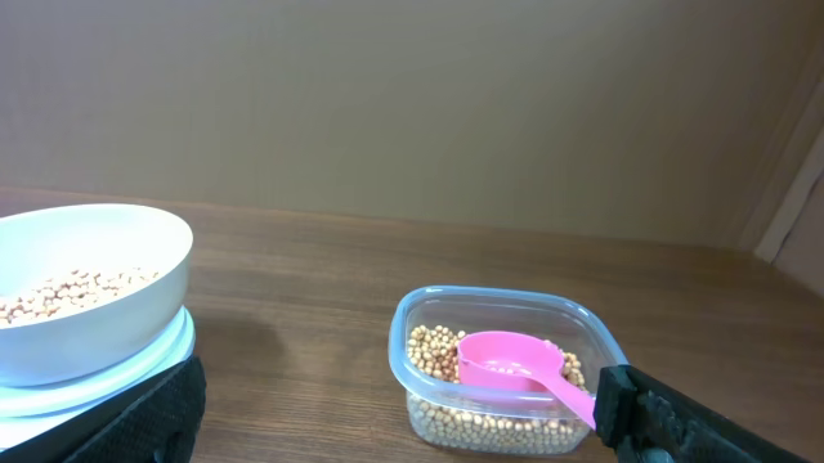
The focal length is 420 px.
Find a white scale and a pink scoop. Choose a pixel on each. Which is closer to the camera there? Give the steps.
White scale: at (39, 407), depth ≈ 25.1 cm
Pink scoop: at (507, 360), depth ≈ 31.9 cm
Depths: 25.1 < 31.9
Closer: white scale
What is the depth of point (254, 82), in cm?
55.4
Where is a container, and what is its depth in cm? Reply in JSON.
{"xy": [465, 417], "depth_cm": 26.3}
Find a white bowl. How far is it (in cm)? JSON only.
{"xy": [104, 237], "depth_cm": 35.9}
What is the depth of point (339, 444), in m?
0.287
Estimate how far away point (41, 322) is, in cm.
22.2
